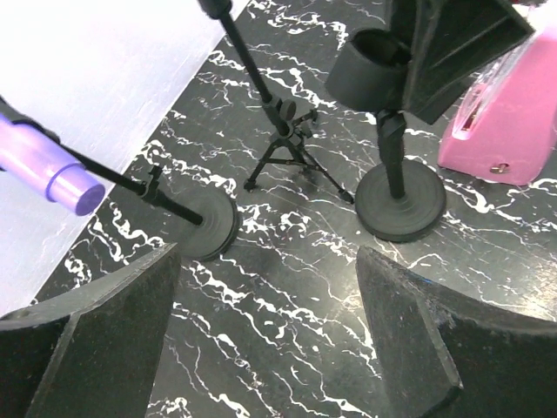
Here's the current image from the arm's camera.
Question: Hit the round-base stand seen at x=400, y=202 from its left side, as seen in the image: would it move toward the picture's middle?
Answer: no

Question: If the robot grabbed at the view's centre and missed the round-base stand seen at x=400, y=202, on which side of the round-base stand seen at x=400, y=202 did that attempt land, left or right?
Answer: left

